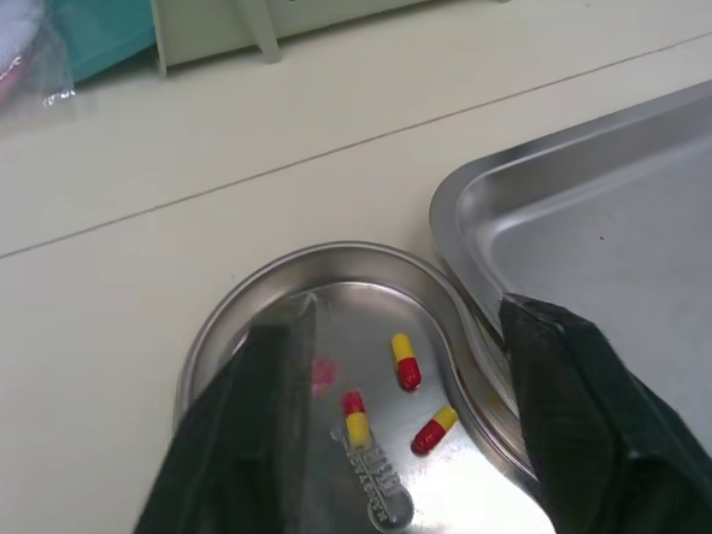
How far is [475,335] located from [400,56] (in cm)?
24.1

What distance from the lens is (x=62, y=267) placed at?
0.23m

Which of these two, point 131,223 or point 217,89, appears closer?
point 131,223

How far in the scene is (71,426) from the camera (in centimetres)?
18.0

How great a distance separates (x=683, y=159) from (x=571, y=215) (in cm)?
8.4

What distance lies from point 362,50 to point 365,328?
0.23 m

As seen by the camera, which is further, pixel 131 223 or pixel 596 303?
pixel 131 223

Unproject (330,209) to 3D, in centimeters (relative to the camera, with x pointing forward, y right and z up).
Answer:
(24.7, -1.3, 3.0)

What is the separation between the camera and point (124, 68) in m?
0.34

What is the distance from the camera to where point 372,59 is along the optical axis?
1.100 ft

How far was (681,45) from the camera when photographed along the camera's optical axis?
0.33 metres

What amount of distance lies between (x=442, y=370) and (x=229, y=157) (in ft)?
0.58

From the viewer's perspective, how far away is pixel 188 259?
231 mm

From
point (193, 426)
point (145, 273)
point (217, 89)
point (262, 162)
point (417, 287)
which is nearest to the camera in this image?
point (193, 426)

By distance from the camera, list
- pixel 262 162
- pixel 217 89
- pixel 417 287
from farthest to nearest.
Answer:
pixel 217 89 → pixel 262 162 → pixel 417 287

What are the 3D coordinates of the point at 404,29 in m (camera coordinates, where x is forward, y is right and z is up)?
(0.359, 0.037, 0.182)

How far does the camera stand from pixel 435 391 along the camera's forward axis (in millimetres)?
181

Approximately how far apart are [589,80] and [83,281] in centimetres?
32.6

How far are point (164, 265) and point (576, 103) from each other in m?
0.26

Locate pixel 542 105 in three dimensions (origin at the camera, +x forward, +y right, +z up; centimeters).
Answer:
(29.5, 11.8, 10.2)

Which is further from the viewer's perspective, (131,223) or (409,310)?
(131,223)

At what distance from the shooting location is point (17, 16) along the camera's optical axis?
32.6 centimetres

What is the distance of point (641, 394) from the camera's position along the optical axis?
62mm
